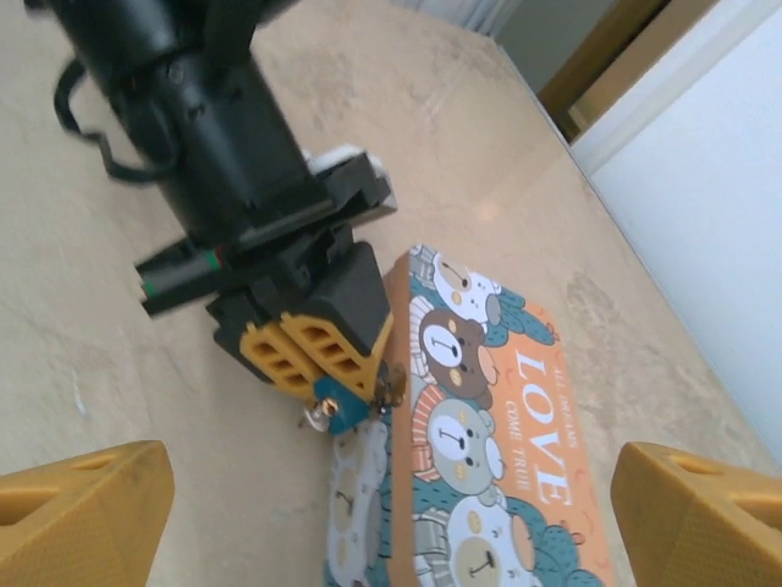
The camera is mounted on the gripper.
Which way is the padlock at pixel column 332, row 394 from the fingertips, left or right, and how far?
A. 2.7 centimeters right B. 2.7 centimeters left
B

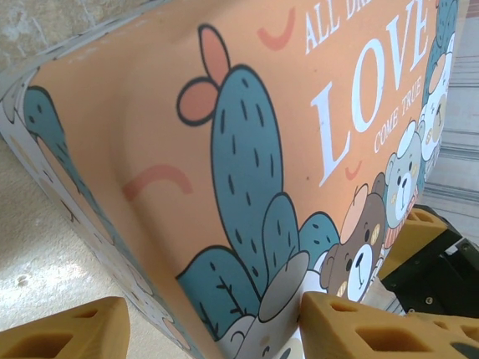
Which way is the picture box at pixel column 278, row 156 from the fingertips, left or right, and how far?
1.3 centimeters right

